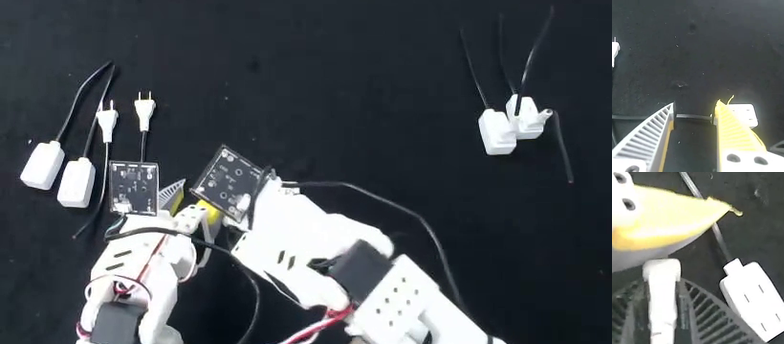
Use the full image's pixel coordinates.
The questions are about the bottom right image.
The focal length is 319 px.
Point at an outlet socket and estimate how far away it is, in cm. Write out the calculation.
Location: (758, 303)
Endpoints: (730, 262), (777, 336)
Apparent span = √((777 - 730)² + (336 - 262)²) = 88 px
True span ≈ 5.7 cm
Distance = focal length · true span / apparent span = 319 · 5.7 / 88 = 20.7 cm
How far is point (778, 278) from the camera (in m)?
0.236
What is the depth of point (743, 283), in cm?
21.6
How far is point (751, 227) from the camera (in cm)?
24.3
